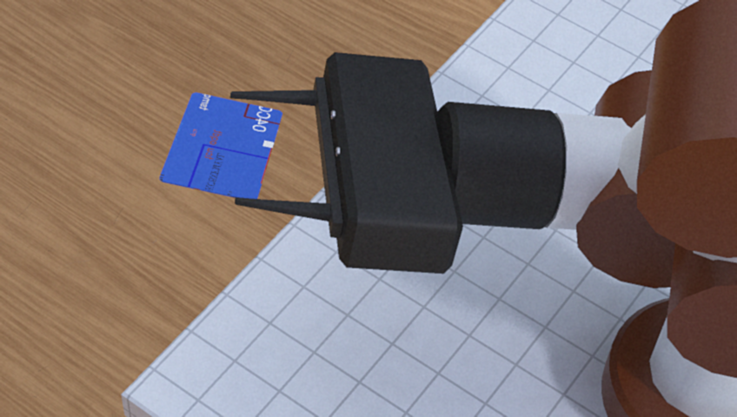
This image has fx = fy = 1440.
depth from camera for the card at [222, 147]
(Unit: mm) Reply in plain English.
The card at [222, 147] sits about 806 mm away.
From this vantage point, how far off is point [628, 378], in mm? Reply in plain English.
About 877 mm.
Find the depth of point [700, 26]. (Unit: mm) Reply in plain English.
703 mm, roughly.
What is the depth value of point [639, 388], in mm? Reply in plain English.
It's 873 mm away.
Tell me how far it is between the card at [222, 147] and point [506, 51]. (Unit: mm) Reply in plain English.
Estimated: 346 mm.
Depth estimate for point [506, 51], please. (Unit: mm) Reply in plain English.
1086 mm or so.
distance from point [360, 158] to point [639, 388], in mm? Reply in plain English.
About 232 mm apart.
